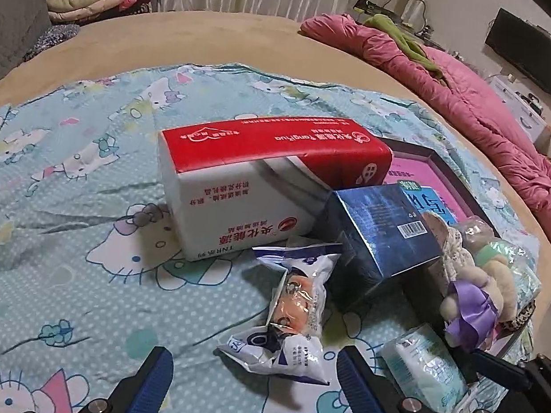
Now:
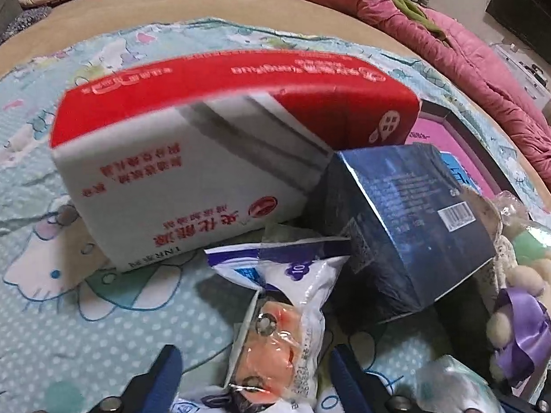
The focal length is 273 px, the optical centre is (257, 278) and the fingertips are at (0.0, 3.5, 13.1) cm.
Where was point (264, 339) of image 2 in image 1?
[291, 296]
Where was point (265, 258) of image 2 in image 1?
[288, 256]
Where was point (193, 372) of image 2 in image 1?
[240, 325]
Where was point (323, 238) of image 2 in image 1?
[325, 244]
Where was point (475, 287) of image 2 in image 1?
[432, 279]
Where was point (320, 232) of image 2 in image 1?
[323, 240]
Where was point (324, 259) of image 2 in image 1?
[326, 254]
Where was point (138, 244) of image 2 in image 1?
[209, 241]
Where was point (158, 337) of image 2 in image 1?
[217, 302]
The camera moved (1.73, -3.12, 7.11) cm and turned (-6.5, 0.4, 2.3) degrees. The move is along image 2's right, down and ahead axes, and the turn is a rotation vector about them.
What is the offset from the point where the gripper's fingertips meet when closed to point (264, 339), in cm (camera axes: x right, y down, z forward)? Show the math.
Match in image 1: (291, 296)
Lens distortion: small
With the camera's turn undone = (291, 296) rotated by (6.5, -0.4, -2.3) degrees = (289, 264)
Shift in y = 264 - 339 = -75 px
Pixels from centre = 264 - 278 = -14 px
Depth = (focal length * move down - pixels from centre * move ahead) / shift = (273 * (-3.12) - (-14) * 7.11) / (-75) = (-851.76 - (-99.54)) / (-75) = -752.22 / (-75) = 10.0 cm
Right of the camera = (x - centre x) * depth / focal length = (264 - 257) * 10.0 / 273 = 0.3 cm
Down from the camera = (y - centre y) * depth / focal length = (339 - 278) * 10.0 / 273 = 2.2 cm
Offset = (right, down, depth) - fingertips = (0.3, 2.2, 10.0) - (0.0, 3.5, 13.1) = (0.3, -1.3, -3.1) cm
Between the fingers? no
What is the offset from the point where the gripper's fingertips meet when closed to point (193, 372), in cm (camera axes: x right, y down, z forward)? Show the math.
Match in image 1: (240, 325)
Lens distortion: small
With the camera's turn undone = (240, 325) rotated by (6.5, -0.4, -2.3) degrees = (240, 294)
Shift in y = 294 - 372 = -78 px
Pixels from centre = 294 - 278 = 16 px
Depth = (focal length * move down - pixels from centre * move ahead) / shift = (273 * (-3.12) - 16 * 7.11) / (-78) = (-851.76 - 113.76) / (-78) = -965.52 / (-78) = 12.4 cm
Right of the camera ~ -3.1 cm
Down from the camera ~ 4.6 cm
Offset = (right, down, depth) - fingertips = (-3.1, 4.6, 12.4) - (0.0, 3.5, 13.1) = (-3.1, 1.1, -0.7) cm
Between the fingers? maybe
